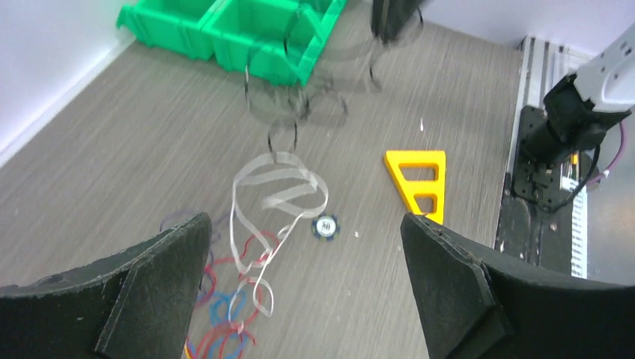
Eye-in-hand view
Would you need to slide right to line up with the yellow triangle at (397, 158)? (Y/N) Y
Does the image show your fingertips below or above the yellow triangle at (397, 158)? below
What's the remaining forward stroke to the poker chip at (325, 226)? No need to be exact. approximately 16 cm
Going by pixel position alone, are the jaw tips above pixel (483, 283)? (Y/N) Y
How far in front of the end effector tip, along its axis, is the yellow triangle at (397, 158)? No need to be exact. approximately 27 cm
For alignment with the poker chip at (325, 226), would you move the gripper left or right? right
